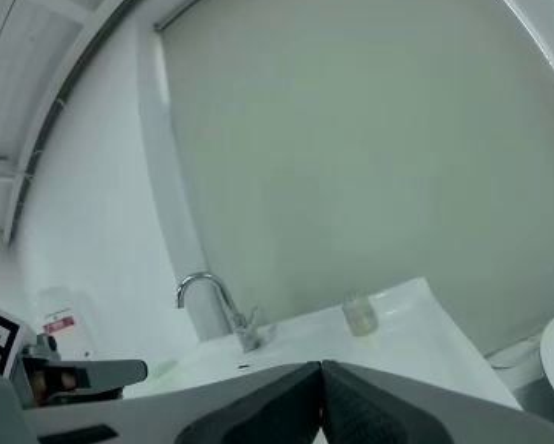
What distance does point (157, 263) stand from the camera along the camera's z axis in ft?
2.861

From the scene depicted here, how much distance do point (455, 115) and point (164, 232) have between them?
1096mm

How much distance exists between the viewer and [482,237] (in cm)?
54.0

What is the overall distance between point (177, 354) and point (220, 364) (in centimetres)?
31.9

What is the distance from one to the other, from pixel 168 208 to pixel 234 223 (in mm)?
285

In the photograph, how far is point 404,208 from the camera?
65.1 cm

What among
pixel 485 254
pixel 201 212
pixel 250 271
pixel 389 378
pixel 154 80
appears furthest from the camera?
pixel 154 80

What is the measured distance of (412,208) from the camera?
25.20 inches

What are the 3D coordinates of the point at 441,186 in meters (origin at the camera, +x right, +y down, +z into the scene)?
(0.497, -0.122, 0.602)

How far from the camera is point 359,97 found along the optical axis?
71.7 cm

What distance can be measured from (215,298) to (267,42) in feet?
3.600

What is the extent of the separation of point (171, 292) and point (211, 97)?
0.828 meters

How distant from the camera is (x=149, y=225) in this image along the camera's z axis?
35.12 inches

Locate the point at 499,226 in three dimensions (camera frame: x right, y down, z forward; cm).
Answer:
(67.6, -0.4, 51.6)

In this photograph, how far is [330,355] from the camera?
1.462 feet

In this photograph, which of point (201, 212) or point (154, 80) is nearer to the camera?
point (201, 212)

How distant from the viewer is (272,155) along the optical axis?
847 mm

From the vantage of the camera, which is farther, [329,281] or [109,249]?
[109,249]

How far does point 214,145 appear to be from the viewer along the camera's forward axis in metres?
0.967

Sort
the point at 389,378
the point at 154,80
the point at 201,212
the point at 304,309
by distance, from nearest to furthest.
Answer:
1. the point at 389,378
2. the point at 304,309
3. the point at 201,212
4. the point at 154,80

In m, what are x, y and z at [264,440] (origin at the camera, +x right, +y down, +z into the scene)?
(-0.008, 0.074, 0.060)

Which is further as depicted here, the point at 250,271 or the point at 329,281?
the point at 250,271

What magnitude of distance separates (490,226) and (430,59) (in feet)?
1.988
